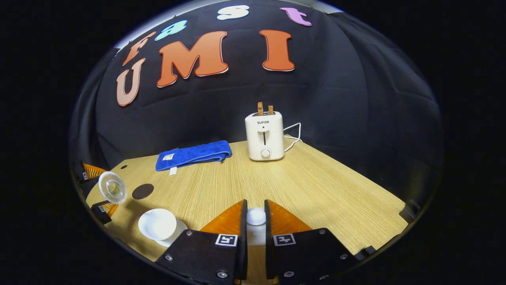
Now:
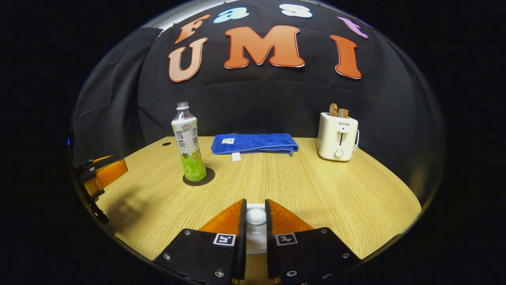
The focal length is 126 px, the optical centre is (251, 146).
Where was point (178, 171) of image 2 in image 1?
[129, 190]
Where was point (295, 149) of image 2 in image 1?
[227, 155]
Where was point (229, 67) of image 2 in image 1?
[161, 86]
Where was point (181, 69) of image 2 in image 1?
[125, 93]
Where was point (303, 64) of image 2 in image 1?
[226, 68]
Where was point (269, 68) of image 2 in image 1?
[196, 80]
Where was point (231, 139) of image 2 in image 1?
[171, 155]
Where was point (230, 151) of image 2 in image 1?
[169, 166]
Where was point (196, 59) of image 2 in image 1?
[136, 81]
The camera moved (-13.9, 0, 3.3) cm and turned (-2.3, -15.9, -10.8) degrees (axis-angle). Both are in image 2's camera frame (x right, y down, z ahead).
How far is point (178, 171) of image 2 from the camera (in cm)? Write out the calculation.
Match in image 1: (129, 190)
Lens distortion: too large to triangulate
Depth by eye ~ 35.0 cm
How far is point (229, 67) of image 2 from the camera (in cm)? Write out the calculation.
Match in image 1: (161, 86)
Lens distortion: too large to triangulate
Depth by eye ~ 49.4 cm
